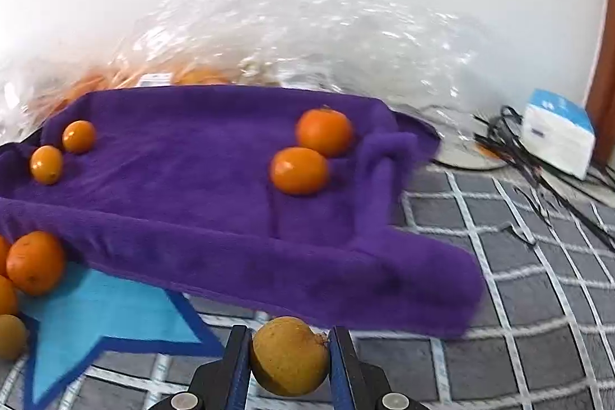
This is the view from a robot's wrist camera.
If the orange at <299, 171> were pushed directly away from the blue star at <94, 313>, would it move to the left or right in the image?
Right
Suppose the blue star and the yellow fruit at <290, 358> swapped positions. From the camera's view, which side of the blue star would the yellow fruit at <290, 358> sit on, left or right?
Left
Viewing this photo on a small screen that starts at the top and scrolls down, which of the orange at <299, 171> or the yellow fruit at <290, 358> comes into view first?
The orange
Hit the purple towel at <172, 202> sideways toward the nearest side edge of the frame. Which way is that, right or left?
Left
